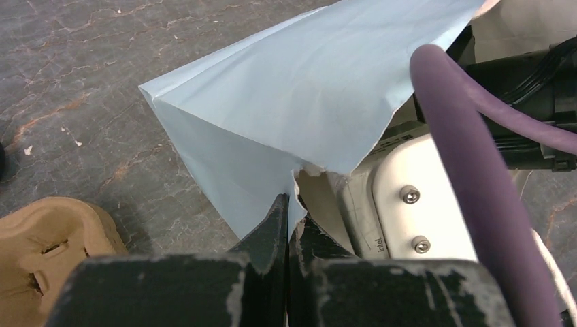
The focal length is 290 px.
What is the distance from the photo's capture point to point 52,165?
314mm

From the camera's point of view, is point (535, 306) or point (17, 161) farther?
point (17, 161)

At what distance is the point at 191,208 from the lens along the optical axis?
1.079ft

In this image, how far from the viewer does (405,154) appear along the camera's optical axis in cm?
8.8

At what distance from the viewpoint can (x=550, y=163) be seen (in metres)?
0.131

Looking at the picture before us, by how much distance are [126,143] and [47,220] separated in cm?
11.9

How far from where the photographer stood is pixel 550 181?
43.8cm

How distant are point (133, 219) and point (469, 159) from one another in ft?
1.093

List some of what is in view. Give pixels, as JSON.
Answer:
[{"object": "open paper bag", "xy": [292, 89]}]

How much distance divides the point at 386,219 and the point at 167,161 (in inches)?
11.89

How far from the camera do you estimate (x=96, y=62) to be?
35.7cm

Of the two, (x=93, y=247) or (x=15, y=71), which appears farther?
(x=15, y=71)

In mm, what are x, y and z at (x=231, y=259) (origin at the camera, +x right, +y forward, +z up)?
(-7, 34, -11)

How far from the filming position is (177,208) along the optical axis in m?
0.326

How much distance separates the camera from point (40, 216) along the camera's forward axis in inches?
9.24

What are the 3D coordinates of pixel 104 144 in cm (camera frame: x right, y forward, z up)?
(-21.4, 33.1, 2.3)

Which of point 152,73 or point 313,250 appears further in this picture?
point 152,73

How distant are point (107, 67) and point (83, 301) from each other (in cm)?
40.8
